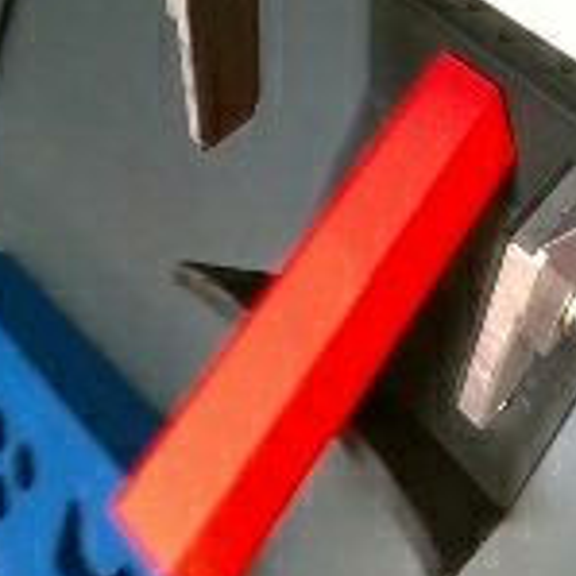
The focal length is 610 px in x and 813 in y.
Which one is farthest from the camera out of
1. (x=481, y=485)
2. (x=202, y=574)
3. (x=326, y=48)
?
(x=326, y=48)

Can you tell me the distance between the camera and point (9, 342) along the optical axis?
31.1 cm

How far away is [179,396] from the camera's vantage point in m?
0.314

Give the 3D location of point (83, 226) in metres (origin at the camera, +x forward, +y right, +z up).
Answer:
(0.359, -0.119, 0.027)

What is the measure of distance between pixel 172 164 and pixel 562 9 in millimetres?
269

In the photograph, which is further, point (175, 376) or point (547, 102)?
point (175, 376)

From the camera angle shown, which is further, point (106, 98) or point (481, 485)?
point (106, 98)

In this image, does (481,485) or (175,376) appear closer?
(481,485)

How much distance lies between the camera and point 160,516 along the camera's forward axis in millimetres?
158

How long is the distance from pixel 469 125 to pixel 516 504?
0.107 m

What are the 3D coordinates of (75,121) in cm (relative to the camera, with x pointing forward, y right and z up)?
(36.4, -12.4, 7.3)

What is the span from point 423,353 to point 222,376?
9.8 centimetres

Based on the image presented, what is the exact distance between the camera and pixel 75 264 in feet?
1.185

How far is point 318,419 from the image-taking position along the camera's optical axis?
0.571 ft

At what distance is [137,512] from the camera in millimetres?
159

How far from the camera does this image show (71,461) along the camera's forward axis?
0.928 feet

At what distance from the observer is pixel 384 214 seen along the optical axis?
185 millimetres

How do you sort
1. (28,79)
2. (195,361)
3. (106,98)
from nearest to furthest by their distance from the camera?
(195,361) < (106,98) < (28,79)

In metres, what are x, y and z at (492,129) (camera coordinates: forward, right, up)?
(0.199, 0.067, 0.038)

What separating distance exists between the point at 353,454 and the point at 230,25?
0.348 ft

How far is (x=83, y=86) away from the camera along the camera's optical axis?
0.361 meters

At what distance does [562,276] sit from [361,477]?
168mm

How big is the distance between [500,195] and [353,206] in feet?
0.225
